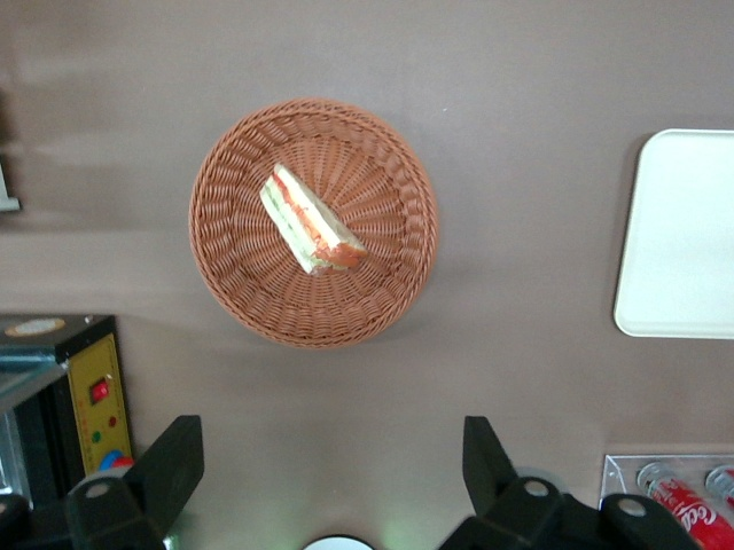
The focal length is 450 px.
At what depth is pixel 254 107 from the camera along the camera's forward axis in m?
0.540

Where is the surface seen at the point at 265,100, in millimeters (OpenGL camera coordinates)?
(-127, 220, -538)

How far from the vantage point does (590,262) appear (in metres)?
0.580

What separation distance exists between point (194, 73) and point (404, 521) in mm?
690

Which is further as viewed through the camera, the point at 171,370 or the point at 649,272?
the point at 171,370

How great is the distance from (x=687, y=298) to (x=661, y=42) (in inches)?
12.59

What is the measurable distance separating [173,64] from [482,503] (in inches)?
22.94

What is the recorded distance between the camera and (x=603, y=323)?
60.0 cm

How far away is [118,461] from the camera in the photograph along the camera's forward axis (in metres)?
0.604

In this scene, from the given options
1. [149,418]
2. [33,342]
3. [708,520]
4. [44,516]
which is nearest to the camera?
[44,516]

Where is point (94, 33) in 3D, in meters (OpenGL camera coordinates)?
(-0.326, 0.292, -0.523)

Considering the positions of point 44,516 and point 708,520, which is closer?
point 44,516

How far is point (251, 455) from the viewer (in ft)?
2.155

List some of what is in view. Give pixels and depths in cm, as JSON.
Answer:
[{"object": "sandwich", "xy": [309, 220], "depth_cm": 47.2}, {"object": "cream tray", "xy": [681, 234], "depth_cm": 56.6}, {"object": "reddish-brown wicker basket", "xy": [229, 276], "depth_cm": 56.0}]

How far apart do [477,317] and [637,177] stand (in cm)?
26.4

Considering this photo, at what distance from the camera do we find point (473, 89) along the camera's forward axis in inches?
20.93

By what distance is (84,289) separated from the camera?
59.9 centimetres

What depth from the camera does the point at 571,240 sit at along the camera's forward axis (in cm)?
57.4
